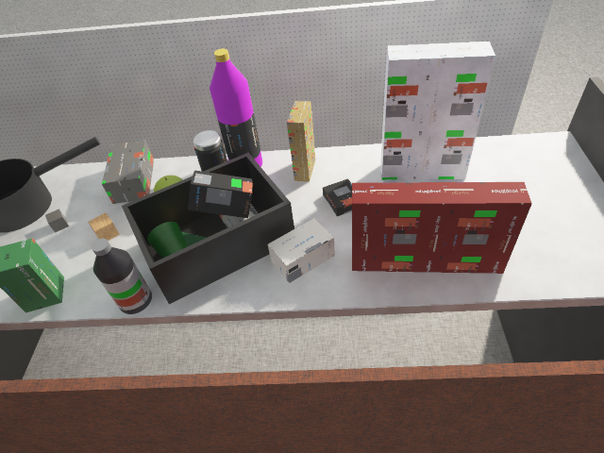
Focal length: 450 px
Q1. Find the distance between the box at (x=29, y=276) and the camera. Answer in cm.
A1. Approx. 86.7 cm.

Q2. Could you estimate how far the spot at (x=199, y=217) is from the camera? Answer in cm.
A2. Approx. 107.1 cm.

Q3. How far does the camera sit from the cube at (x=57, y=220)? Answer in cm.
A3. Approx. 107.0 cm.

Q4. Find the depth of the spot at (x=27, y=429). Answer in cm.
A4. Approx. 82.7 cm.

